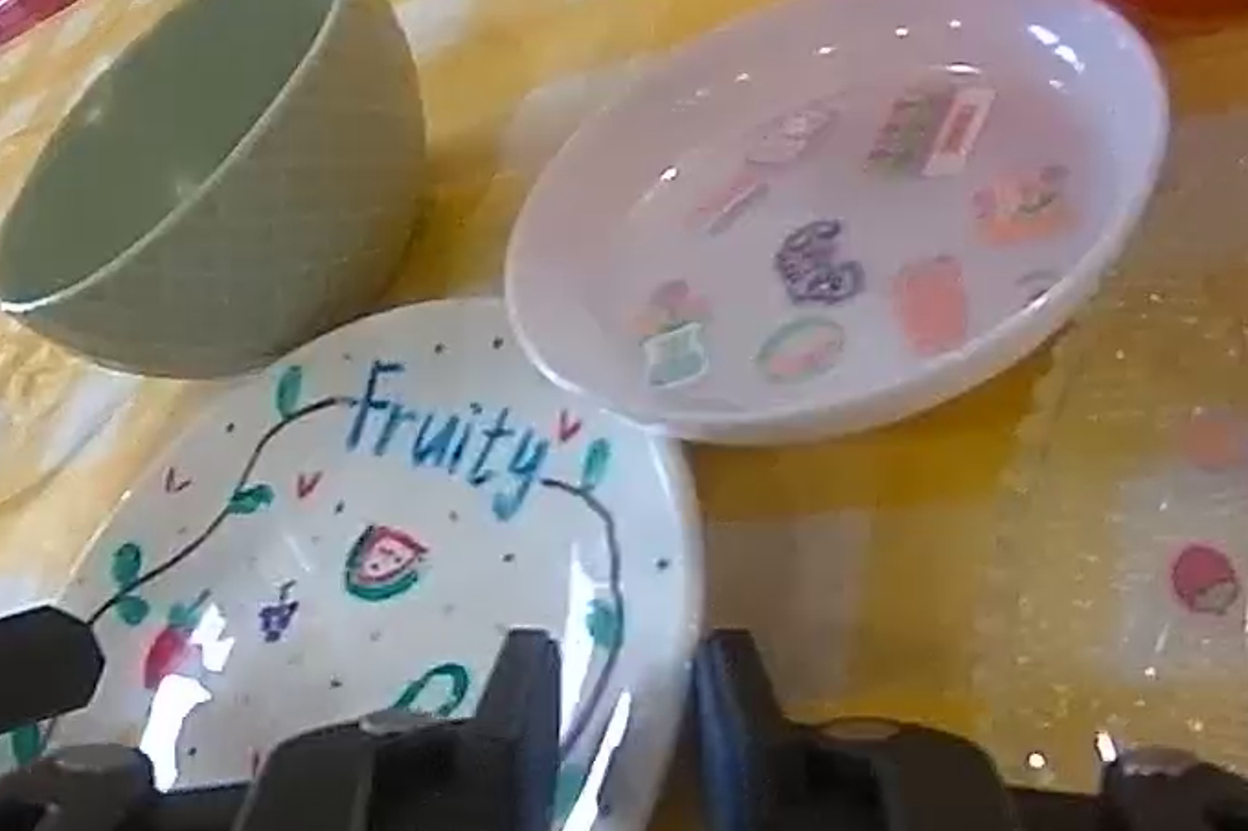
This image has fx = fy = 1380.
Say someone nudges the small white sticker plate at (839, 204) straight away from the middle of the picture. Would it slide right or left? Right.
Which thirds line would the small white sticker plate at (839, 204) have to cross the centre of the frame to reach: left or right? Left.
